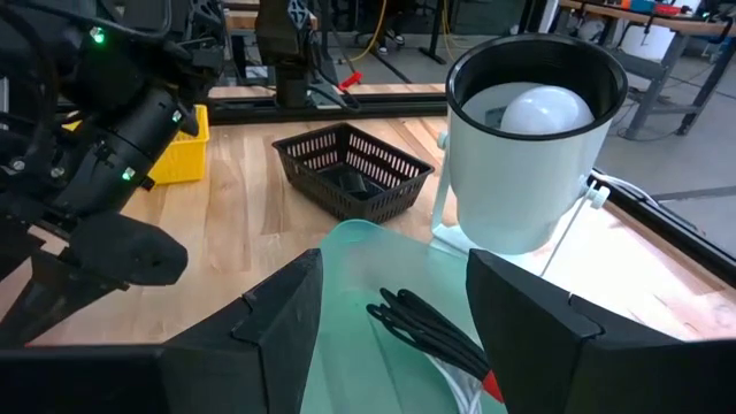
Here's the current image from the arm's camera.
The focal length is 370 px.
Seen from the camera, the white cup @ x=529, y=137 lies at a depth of 21.3 cm.
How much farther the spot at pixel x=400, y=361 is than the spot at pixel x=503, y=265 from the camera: 18.4 cm.
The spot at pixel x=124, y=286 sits 22.8 cm from the camera.
